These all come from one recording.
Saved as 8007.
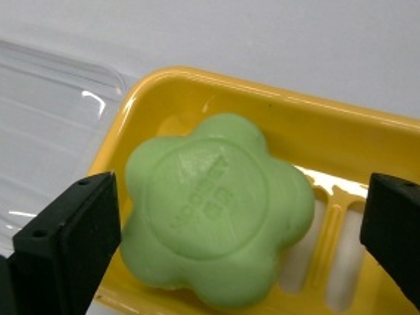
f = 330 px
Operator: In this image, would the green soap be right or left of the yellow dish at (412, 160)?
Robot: left
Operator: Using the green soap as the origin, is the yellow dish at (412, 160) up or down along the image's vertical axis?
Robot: up
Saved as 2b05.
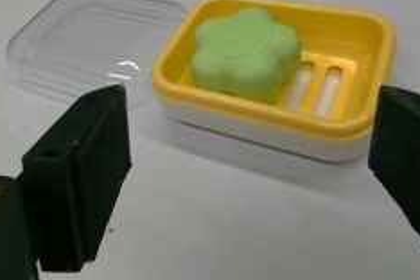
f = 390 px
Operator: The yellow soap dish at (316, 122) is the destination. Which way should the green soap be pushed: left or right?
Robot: right
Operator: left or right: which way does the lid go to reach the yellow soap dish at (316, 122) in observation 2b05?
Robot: right
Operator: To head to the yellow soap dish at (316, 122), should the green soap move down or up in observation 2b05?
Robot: down
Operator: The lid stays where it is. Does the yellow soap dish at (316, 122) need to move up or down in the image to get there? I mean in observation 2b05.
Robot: up
